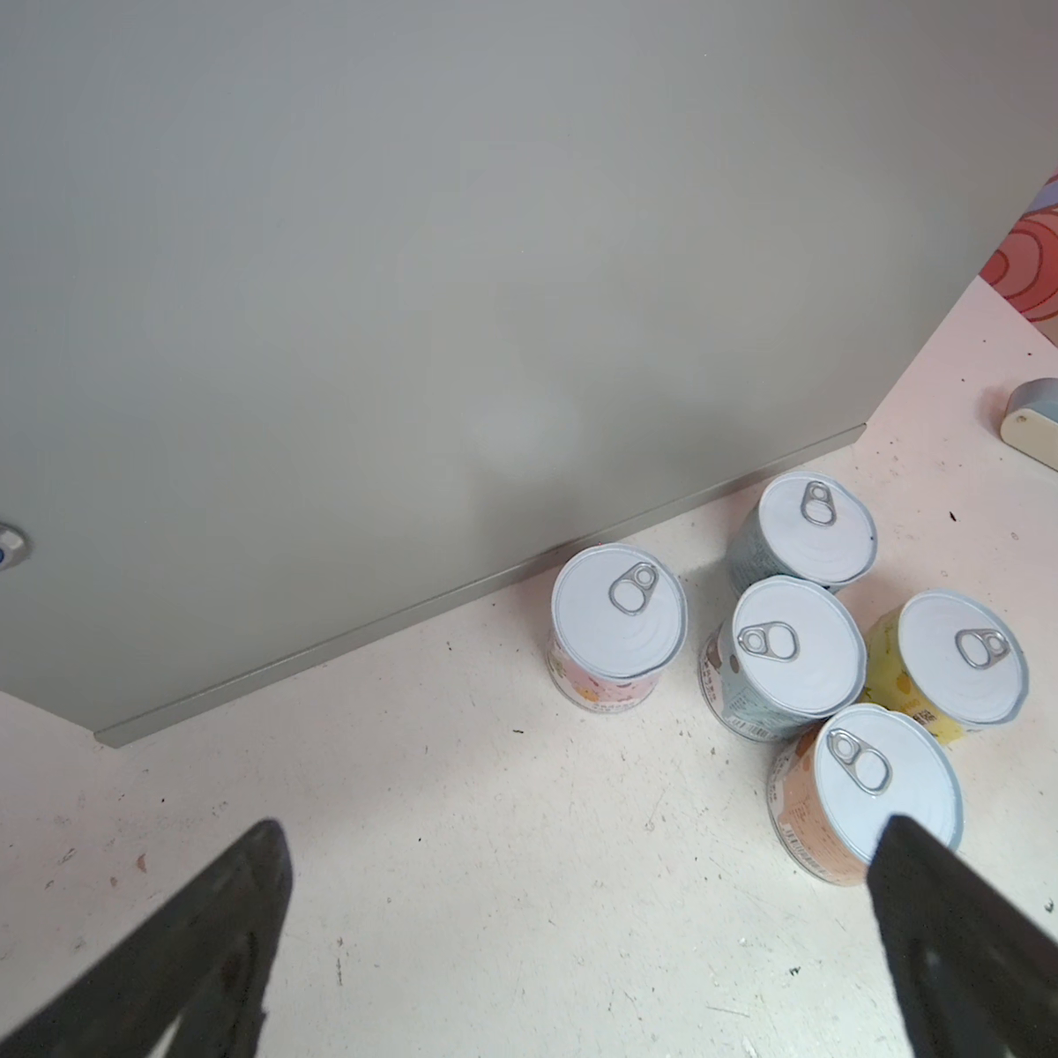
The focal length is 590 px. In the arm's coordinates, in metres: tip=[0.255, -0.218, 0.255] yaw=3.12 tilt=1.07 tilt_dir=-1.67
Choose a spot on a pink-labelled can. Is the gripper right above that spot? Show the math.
Pink-labelled can: at (618, 609)
Spot straight below the gripper: (506, 926)
Gap right in the picture ≈ 0.049 m
Gap up in the picture ≈ 0.132 m
Picture right, in the arm's axes = (cos(yaw), sin(yaw)) = (cos(3.12), sin(3.12)) = (-1.000, 0.022)
Picture up, in the arm's axes = (-sin(yaw), cos(yaw)) = (-0.022, -1.000)
Move = gap right × picture right + gap up × picture up = 0.049 × (-1.000, 0.022) + 0.132 × (-0.022, -1.000) = (-0.052, -0.131) m
Goal = tip + move = (0.255, -0.218) + (-0.052, -0.131) = (0.203, -0.349) m
Length of the move = √((-0.052)² + (-0.131)²) = 0.141 m
Lined up (within 0.02 m)? 0.141 ≥ 0.02, so no
